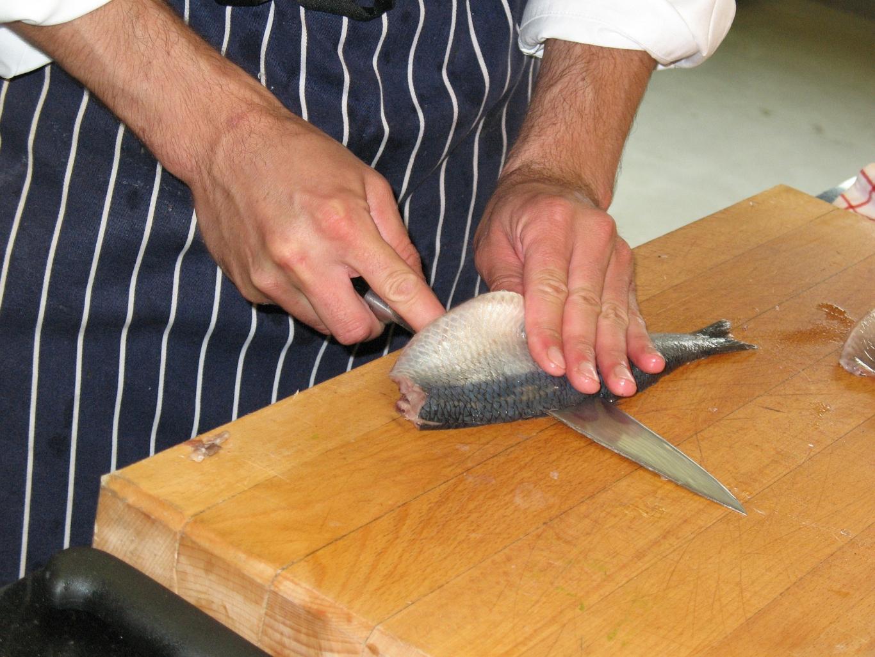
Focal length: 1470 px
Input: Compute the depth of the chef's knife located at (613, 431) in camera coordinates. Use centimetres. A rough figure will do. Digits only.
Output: 68
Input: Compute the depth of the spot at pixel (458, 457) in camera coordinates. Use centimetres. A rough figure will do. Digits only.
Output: 66
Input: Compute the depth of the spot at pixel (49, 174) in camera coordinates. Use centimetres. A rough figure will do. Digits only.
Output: 71
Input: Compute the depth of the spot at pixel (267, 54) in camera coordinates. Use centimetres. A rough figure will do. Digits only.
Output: 72
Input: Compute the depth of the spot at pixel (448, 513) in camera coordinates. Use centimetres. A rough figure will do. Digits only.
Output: 63
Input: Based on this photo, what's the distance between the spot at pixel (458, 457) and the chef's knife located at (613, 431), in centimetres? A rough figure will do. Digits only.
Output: 7
